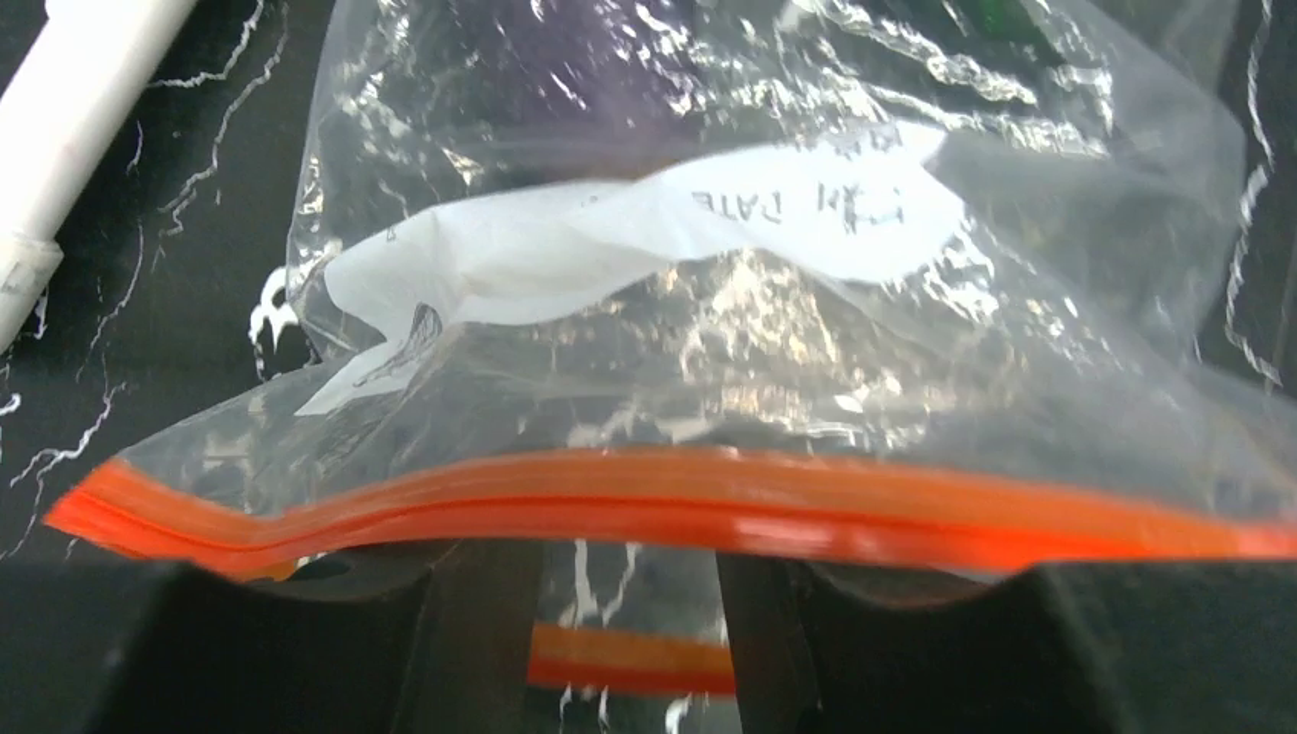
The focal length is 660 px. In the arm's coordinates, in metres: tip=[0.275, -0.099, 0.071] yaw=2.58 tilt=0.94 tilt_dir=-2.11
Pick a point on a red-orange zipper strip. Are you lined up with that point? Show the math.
Red-orange zipper strip: at (734, 513)
Spot straight below the gripper: (626, 452)
Offset right in the image ≈ 0.018 m
Offset up in the image ≈ -0.006 m
Image right, in the arm's axes = (cos(yaw), sin(yaw)) = (cos(2.58), sin(2.58)) = (-0.846, 0.533)
Image up, in the arm's axes = (-sin(yaw), cos(yaw)) = (-0.533, -0.846)
Move = offset right · image right + offset up · image up = 0.018 · (-0.846, 0.533) + (-0.006) · (-0.533, -0.846) = (-0.012, 0.015) m
Target = tip + move = (0.275, -0.099) + (-0.012, 0.015) = (0.263, -0.084) m
Distance to move = √((-0.012)² + 0.015²) = 0.019 m
Lined up (within 0.02 m)? 0.019 < 0.02, so yes
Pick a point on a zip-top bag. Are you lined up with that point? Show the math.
Zip-top bag: at (734, 306)
Spot straight below the gripper: (626, 452)
Offset right in the image ≈ 0.031 m
Offset up in the image ≈ 0.041 m
Image right, in the arm's axes = (cos(yaw), sin(yaw)) = (cos(2.58), sin(2.58)) = (-0.846, 0.533)
Image up, in the arm's axes = (-sin(yaw), cos(yaw)) = (-0.533, -0.846)
Move = offset right · image right + offset up · image up = 0.031 · (-0.846, 0.533) + 0.041 · (-0.533, -0.846) = (-0.048, -0.018) m
Target = tip + move = (0.275, -0.099) + (-0.048, -0.018) = (0.227, -0.117) m
Distance to move = √((-0.048)² + (-0.018)²) = 0.051 m
Lined up (within 0.02 m)? 0.051 ≥ 0.02, so no
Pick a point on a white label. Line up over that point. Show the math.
White label: at (658, 230)
Spot straight below the gripper: (626, 452)
Offset right in the image ≈ 0.008 m
Offset up in the image ≈ 0.063 m
Image right, in the arm's axes = (cos(yaw), sin(yaw)) = (cos(2.58), sin(2.58)) = (-0.846, 0.533)
Image up, in the arm's axes = (-sin(yaw), cos(yaw)) = (-0.533, -0.846)
Move = offset right · image right + offset up · image up = 0.008 · (-0.846, 0.533) + 0.063 · (-0.533, -0.846) = (-0.040, -0.049) m
Target = tip + move = (0.275, -0.099) + (-0.040, -0.049) = (0.235, -0.148) m
Distance to move = √((-0.040)² + (-0.049)²) = 0.063 m
Already lined up (within 0.02 m)? 0.063 ≥ 0.02, so no
